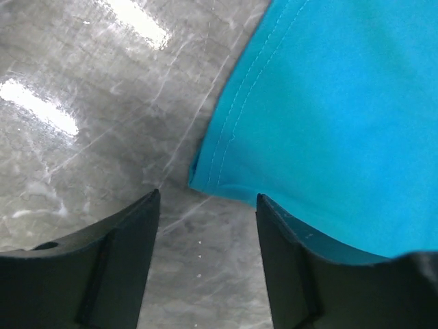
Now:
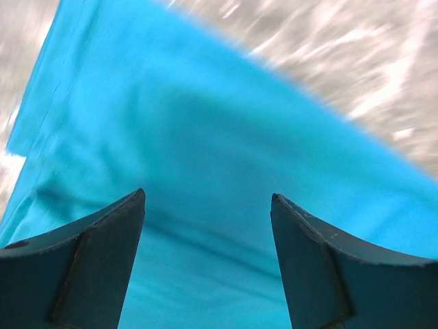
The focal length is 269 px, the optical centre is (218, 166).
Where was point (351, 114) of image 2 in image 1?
out of view
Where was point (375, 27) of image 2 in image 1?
out of view
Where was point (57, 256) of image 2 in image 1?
on the gripper
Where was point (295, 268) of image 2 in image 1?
on the gripper
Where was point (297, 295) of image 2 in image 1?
on the gripper
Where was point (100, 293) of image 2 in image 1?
on the gripper
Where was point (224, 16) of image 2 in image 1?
out of view
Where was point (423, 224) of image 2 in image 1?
out of view
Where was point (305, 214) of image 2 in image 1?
on the gripper
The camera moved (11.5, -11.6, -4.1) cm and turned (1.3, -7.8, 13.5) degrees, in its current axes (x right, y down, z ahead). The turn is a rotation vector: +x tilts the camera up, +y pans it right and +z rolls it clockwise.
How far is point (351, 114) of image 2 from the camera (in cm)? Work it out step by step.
Match in image 1: out of view, so can't triangulate
Estimated depth: about 20.7 cm
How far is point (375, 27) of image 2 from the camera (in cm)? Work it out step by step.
Match in image 1: out of view, so can't triangulate
Estimated depth: about 19.5 cm
